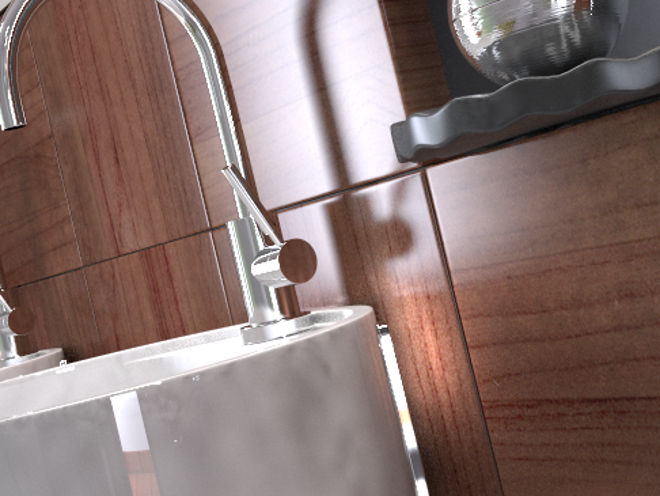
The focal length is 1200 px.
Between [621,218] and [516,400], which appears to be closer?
[621,218]

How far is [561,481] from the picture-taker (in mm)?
781

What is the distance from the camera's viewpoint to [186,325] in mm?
1172

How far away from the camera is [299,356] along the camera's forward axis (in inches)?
28.1

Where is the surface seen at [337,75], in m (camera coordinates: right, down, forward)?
(0.01, -0.13, 0.89)

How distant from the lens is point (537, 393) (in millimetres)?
782

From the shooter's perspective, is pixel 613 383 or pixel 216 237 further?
pixel 216 237

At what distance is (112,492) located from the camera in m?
0.65

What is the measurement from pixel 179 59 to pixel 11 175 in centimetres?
49

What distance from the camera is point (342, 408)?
736 millimetres

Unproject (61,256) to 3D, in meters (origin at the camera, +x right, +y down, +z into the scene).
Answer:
(-0.32, 0.01, 1.40)

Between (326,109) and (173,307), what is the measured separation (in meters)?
0.36

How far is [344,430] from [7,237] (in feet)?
3.03

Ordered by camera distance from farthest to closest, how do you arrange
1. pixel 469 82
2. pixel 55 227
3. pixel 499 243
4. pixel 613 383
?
pixel 55 227 > pixel 469 82 > pixel 499 243 > pixel 613 383

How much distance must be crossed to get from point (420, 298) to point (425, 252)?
0.12ft

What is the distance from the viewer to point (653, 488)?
718 millimetres

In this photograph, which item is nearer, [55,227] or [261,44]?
[261,44]

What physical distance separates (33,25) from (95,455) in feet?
2.65

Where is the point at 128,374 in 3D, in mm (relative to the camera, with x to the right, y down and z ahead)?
(-175, 109, 1042)

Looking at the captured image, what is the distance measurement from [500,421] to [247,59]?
0.37m

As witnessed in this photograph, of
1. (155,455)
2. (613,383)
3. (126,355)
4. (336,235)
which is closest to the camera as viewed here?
(155,455)

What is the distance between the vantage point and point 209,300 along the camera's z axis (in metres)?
1.12

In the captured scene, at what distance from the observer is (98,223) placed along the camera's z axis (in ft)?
4.26
